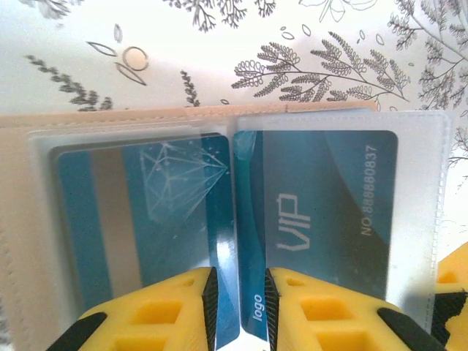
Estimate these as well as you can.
Which way in the image would the diamond-patterned blue card at pixel (x=139, y=212) need to slide to cover the blue card printed VIP at pixel (x=329, y=205), right or left? Format: JSON
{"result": "right"}
If the blue card printed VIP at pixel (x=329, y=205) started tipping sideways toward the diamond-patterned blue card at pixel (x=139, y=212), which side of the blue card printed VIP at pixel (x=329, y=205), right or left as the camera sees it, would need a brace? Format: JSON
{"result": "left"}
